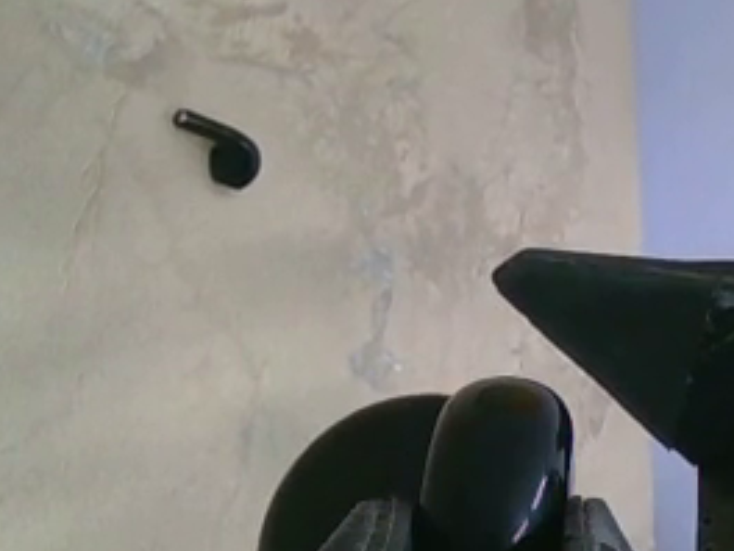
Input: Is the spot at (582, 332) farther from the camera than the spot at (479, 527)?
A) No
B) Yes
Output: B
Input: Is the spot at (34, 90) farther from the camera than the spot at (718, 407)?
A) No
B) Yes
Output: B
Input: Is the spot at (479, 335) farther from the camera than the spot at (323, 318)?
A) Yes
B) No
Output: A
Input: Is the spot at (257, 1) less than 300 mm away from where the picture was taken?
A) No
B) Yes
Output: A
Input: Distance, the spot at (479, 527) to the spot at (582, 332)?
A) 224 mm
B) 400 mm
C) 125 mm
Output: C
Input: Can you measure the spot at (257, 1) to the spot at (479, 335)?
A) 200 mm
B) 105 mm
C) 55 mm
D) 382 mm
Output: A
